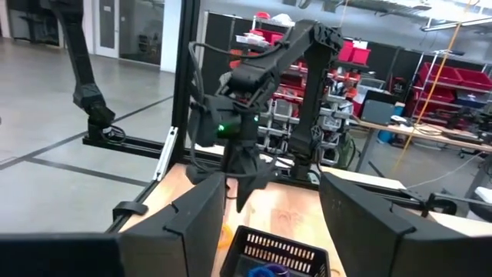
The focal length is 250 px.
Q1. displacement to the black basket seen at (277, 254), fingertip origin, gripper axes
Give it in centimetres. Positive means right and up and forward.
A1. [+4.1, -28.2, +23.8]

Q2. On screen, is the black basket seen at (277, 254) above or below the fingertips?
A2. below

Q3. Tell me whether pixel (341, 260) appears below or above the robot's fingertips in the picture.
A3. below

